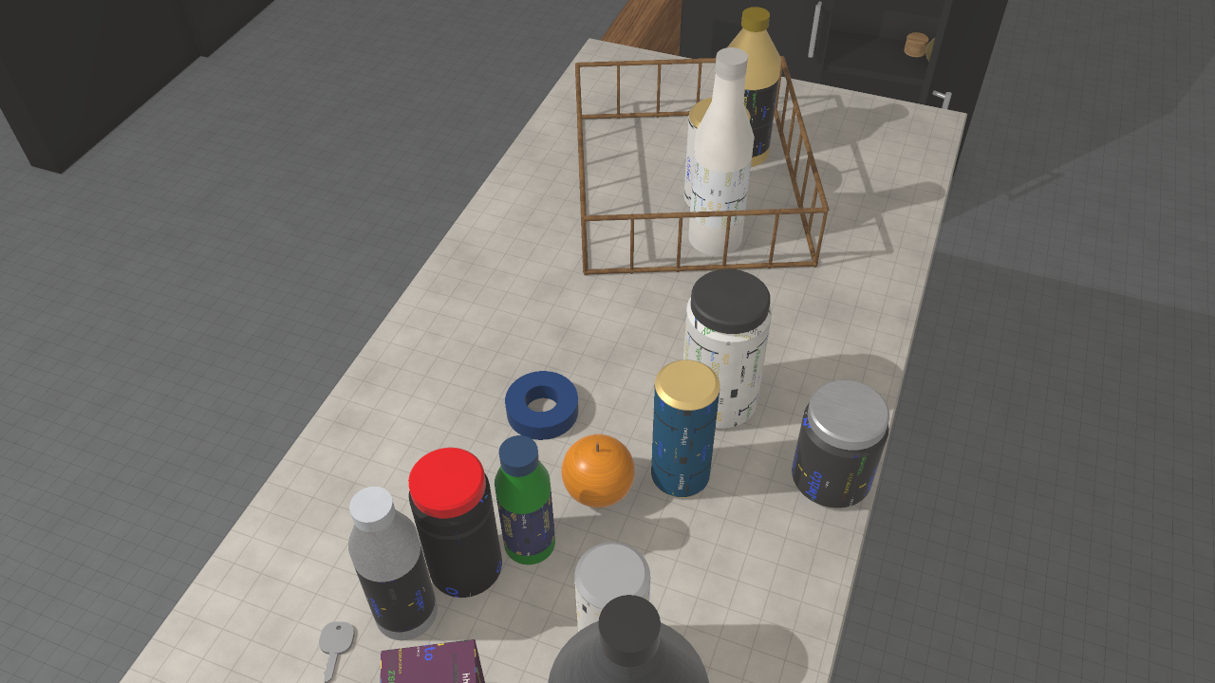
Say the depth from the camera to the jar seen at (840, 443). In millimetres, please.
approx. 824 mm
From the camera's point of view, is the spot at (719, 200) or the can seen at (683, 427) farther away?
the spot at (719, 200)
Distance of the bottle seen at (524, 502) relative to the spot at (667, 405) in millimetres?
approx. 137 mm
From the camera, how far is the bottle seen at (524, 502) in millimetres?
approx. 788 mm
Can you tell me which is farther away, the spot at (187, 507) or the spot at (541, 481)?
the spot at (187, 507)
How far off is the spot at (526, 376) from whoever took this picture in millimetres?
approx. 974 mm
